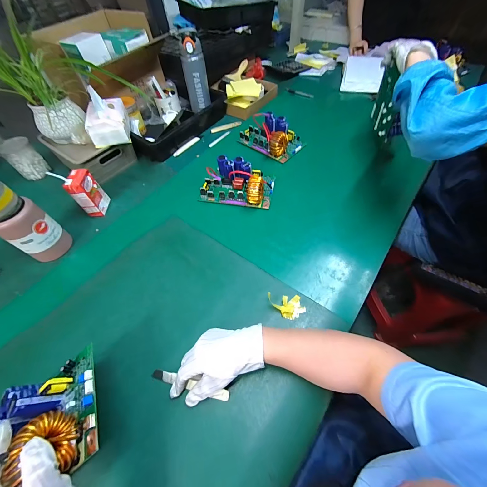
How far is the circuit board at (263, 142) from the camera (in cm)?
73.1
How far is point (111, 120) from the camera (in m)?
0.591
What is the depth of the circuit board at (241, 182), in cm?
62.1
